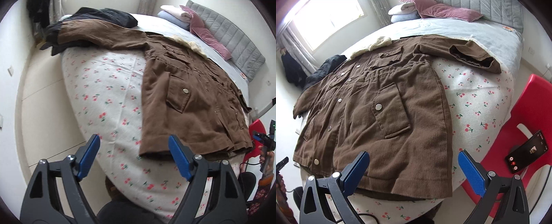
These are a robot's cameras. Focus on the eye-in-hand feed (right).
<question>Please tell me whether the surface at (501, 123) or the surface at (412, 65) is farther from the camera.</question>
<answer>the surface at (412, 65)</answer>
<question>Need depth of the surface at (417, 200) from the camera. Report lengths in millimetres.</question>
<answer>132 millimetres</answer>
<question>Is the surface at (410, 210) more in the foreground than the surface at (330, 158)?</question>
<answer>yes</answer>
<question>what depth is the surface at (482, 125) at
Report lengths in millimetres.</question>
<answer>169 millimetres</answer>
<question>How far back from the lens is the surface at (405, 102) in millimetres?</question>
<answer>217 millimetres</answer>
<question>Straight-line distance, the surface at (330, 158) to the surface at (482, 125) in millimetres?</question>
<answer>349 millimetres</answer>
